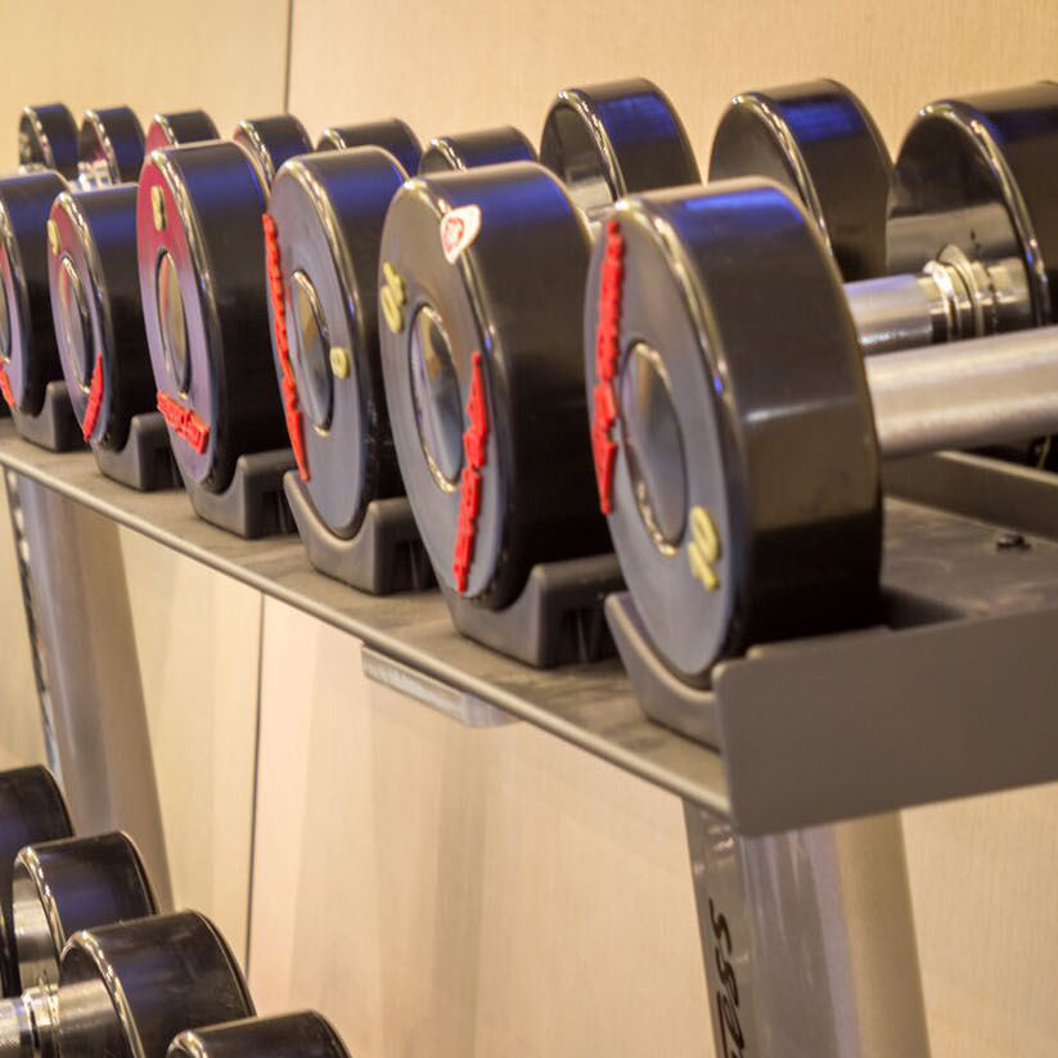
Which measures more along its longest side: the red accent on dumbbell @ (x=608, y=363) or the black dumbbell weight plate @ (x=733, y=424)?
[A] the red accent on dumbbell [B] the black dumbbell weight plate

B

